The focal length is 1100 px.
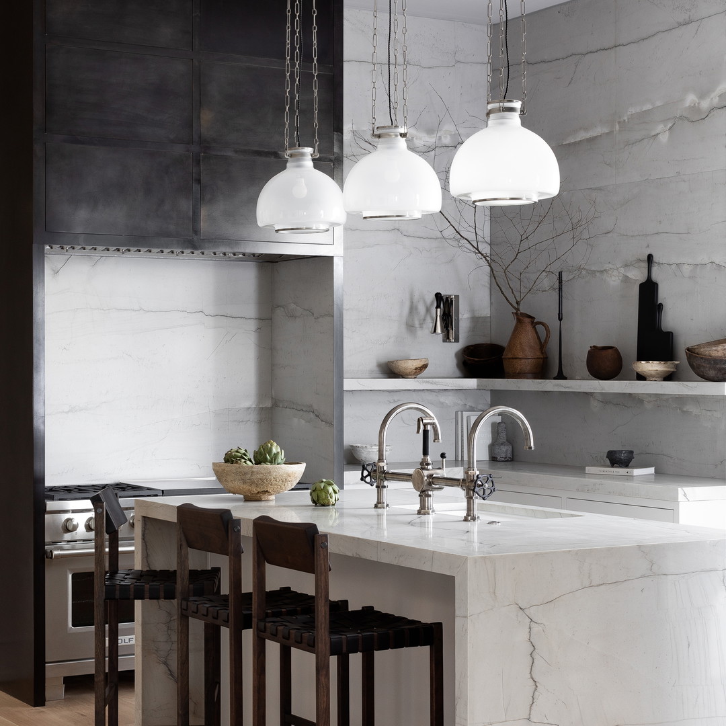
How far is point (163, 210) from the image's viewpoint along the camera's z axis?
4715mm

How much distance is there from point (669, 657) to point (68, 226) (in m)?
2.94

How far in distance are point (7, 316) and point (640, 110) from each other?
10.3ft

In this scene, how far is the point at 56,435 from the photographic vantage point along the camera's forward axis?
5059 millimetres

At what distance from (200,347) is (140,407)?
42 cm

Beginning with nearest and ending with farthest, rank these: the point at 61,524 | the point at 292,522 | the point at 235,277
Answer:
the point at 292,522
the point at 61,524
the point at 235,277

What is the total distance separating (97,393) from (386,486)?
6.45 ft

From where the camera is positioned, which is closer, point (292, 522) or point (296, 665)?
point (292, 522)

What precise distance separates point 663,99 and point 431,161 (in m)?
1.35

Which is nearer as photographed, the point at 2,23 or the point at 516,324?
the point at 2,23

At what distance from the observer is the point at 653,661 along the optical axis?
2.80 meters

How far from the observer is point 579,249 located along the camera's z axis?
225 inches

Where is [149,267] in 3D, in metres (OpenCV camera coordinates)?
(-1.02, -0.46, 5.29)

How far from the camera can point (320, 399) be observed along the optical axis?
17.0 ft

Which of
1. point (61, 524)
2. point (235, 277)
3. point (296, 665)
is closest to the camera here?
point (296, 665)

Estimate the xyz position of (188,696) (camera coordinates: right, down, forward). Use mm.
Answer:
(-566, 1084, 3576)

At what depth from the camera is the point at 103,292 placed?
5180mm

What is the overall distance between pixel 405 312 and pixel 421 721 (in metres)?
3.20

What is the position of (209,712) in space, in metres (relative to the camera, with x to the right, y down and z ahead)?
(-0.49, 1.12, 3.53)

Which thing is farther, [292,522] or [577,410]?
[577,410]

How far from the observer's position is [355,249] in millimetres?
5898

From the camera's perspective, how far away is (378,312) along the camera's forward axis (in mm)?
5973

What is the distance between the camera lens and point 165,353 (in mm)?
5324
